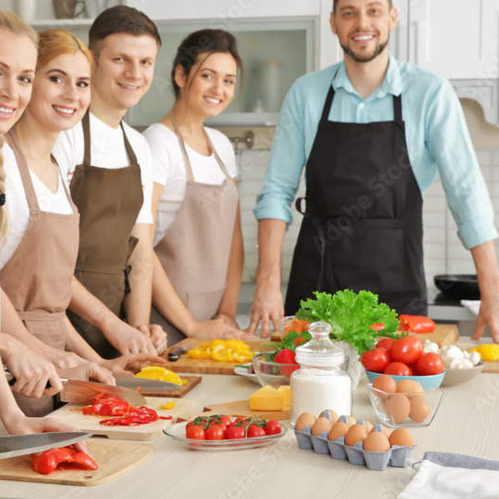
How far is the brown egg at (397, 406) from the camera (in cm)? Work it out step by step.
Opposite edges: (397, 393), (397, 423)
Physical span ~ 5.2 cm
Apparent span = 423 - 393 = 30 px
Focal length ~ 870 px
Depth = focal length * physical span / apparent span = 870 * 5.2 / 30 = 150.8 cm
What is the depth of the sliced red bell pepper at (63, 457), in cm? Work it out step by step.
Opposite edges: (31, 463), (92, 458)
Physical span ~ 9.1 cm
Apparent span = sqrt((92 - 31)**2 + (463 - 458)**2) = 61 px
Depth = focal length * physical span / apparent span = 870 * 9.1 / 61 = 129.8 cm
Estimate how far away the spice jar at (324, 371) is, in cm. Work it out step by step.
Opposite edges: (315, 321), (317, 416)
Physical span ~ 16.5 cm
Apparent span = sqrt((317 - 315)**2 + (416 - 321)**2) = 95 px
Depth = focal length * physical span / apparent span = 870 * 16.5 / 95 = 151.1 cm
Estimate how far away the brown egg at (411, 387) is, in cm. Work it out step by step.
Opposite edges: (395, 388), (423, 388)
Physical span ~ 4.9 cm
Apparent span = 423 - 395 = 28 px
Depth = focal length * physical span / apparent span = 870 * 4.9 / 28 = 152.2 cm
